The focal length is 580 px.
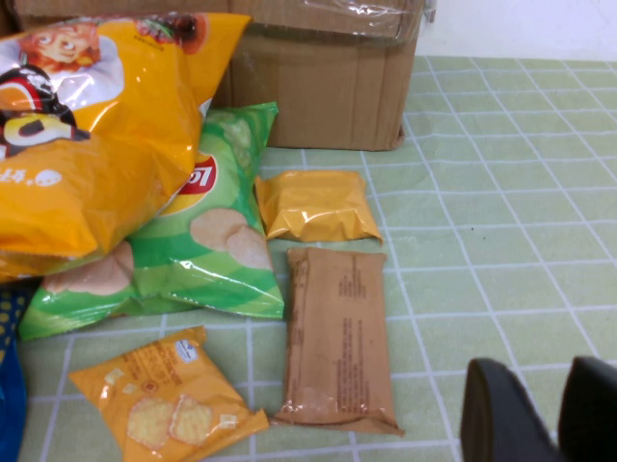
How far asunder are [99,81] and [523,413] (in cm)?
27.9

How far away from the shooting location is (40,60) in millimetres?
300

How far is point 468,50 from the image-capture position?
2.044 ft

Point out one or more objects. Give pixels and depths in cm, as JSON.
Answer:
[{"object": "brown packet", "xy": [337, 337], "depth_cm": 31.2}]

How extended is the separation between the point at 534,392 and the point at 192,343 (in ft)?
0.596

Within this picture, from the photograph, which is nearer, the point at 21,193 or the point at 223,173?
the point at 21,193

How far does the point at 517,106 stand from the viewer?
21.68 inches

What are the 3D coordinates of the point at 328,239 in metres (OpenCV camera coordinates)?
(0.014, -0.003, 0.391)

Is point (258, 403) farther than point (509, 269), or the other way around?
point (509, 269)

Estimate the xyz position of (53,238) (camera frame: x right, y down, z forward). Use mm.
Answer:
(-95, -2, 221)

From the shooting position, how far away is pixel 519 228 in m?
0.414

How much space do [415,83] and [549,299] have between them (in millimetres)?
292

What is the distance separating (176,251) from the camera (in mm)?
313

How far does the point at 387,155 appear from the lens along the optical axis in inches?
18.89

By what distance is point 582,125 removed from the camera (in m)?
0.530

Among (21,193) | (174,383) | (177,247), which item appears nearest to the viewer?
(21,193)

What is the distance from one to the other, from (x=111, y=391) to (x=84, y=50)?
6.91 inches

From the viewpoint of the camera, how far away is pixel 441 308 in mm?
353
